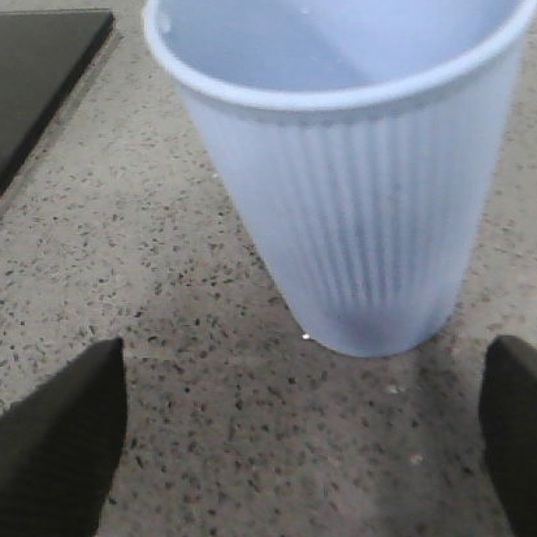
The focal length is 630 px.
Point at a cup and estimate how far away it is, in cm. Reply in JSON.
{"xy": [346, 121], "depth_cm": 11.3}
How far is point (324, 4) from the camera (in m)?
0.175
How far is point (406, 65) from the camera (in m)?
0.180
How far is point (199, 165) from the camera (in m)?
0.267
